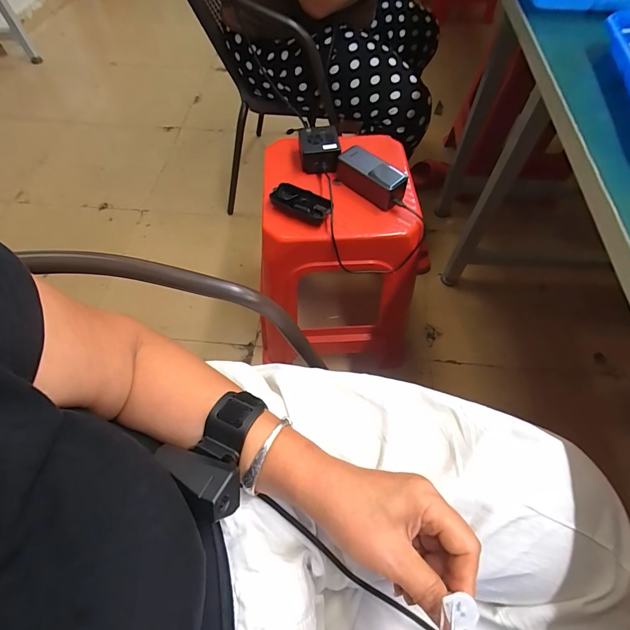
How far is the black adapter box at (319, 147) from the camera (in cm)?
70.5
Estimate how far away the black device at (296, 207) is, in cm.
63.7
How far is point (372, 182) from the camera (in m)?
0.634
